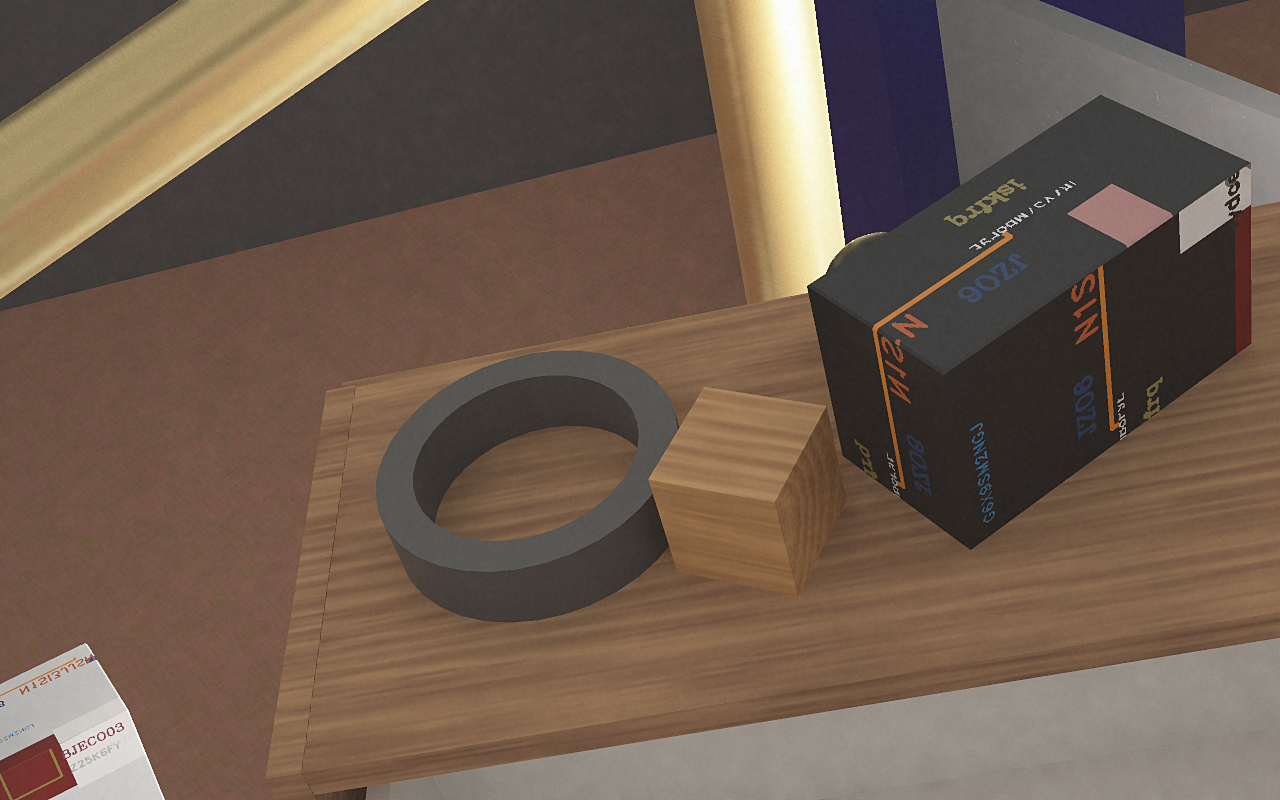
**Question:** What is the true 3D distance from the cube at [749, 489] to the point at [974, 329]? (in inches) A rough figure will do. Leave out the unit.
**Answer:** 3

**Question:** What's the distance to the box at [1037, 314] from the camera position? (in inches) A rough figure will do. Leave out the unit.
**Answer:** 20

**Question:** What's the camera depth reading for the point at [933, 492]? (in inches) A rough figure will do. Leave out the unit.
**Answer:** 22

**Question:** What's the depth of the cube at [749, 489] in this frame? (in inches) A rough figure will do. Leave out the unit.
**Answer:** 21

